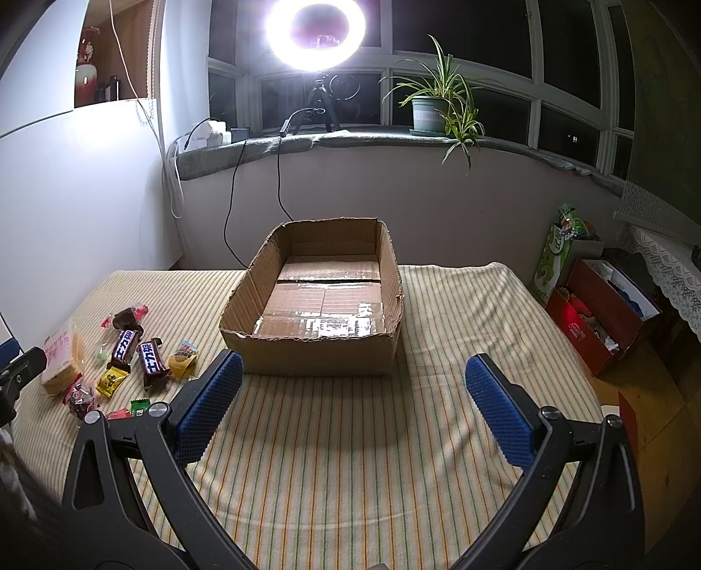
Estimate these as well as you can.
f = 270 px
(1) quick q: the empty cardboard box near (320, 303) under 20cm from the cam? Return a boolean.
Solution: false
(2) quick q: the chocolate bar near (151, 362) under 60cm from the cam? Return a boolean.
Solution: true
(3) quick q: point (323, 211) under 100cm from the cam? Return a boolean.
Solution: true
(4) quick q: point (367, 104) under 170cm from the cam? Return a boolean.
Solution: true
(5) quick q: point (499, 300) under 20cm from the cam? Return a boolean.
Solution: false
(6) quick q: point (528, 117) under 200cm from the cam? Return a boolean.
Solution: true
